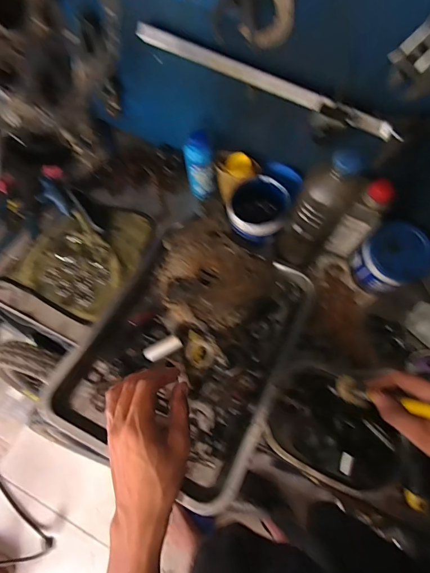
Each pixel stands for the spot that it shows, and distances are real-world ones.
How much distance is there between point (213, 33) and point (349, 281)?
45.6cm

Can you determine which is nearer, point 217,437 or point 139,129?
point 217,437

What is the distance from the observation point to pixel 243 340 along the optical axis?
59.7 cm

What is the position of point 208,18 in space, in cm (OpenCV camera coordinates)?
(-0.8, -34.0, 45.5)

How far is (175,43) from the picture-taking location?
50.5 cm

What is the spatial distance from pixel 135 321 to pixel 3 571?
113.1cm

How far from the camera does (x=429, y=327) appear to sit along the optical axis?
1.934 feet

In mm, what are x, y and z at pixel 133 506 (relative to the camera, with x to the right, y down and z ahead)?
(-75, 203, 330)

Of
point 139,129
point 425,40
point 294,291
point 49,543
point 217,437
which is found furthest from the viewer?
point 49,543

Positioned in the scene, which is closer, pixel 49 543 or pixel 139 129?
pixel 139 129

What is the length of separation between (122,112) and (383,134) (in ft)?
1.586

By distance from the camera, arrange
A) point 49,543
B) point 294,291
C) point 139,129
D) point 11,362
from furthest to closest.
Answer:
point 49,543 → point 11,362 → point 139,129 → point 294,291

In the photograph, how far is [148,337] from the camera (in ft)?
1.875

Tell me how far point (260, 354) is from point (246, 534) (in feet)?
1.505

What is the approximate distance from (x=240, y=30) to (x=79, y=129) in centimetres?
24.1

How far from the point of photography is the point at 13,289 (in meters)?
0.639

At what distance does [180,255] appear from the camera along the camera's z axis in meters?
0.628

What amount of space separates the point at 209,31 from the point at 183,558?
55.10 inches

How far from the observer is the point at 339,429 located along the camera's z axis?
54.3 centimetres

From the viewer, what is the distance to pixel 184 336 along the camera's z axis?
0.568m

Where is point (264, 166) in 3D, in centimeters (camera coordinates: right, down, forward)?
(8.9, -21.3, 63.9)

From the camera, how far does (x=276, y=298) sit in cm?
62.6
